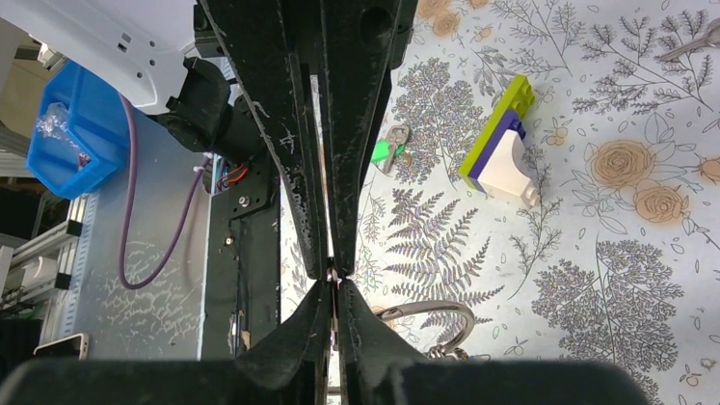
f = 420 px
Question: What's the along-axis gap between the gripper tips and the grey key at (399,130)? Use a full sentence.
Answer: Moving straight along its axis, the tool tip reaches the level of the grey key at (399,130) after 11.1 inches.

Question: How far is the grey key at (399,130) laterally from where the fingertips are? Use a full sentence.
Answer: Relative to the jaws, the side-to-side position of the grey key at (399,130) is 2.6 inches to the right.

